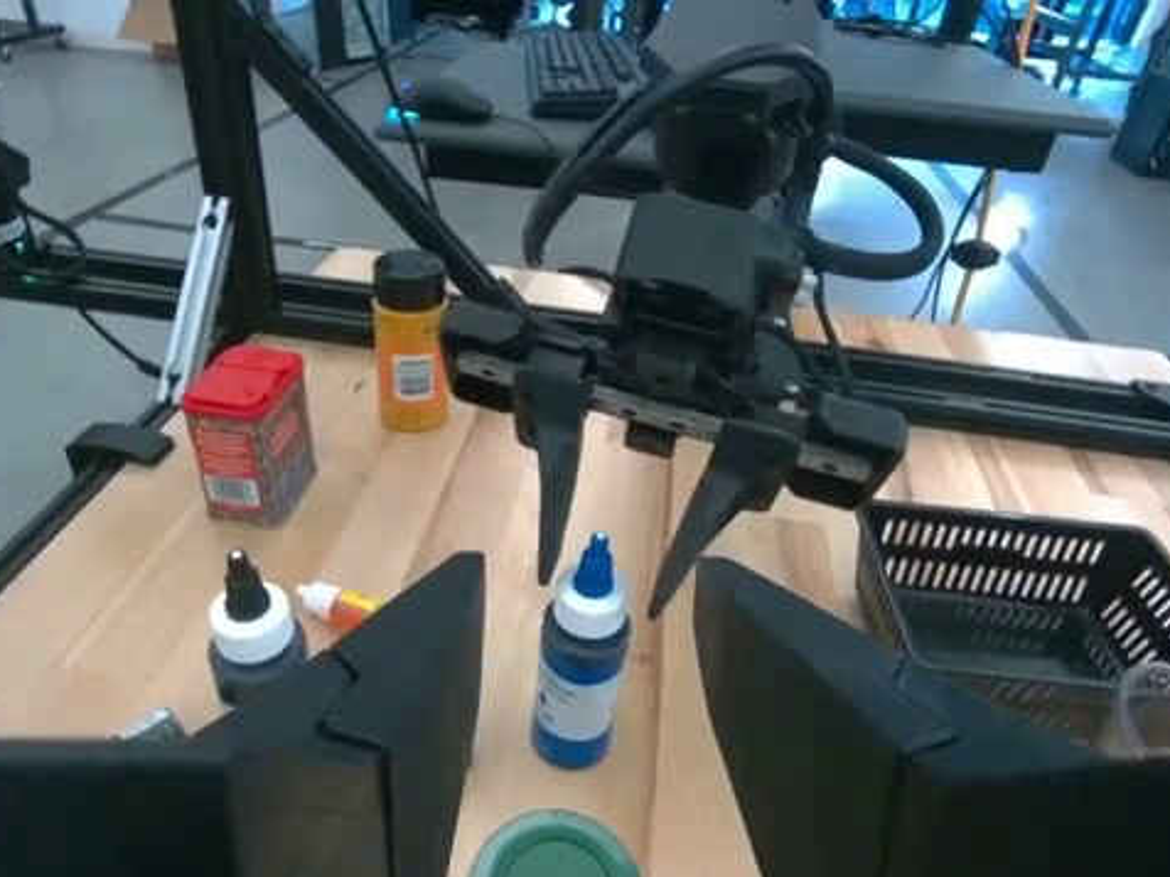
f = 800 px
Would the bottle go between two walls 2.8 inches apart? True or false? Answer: true
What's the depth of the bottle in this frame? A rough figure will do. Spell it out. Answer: twelve inches
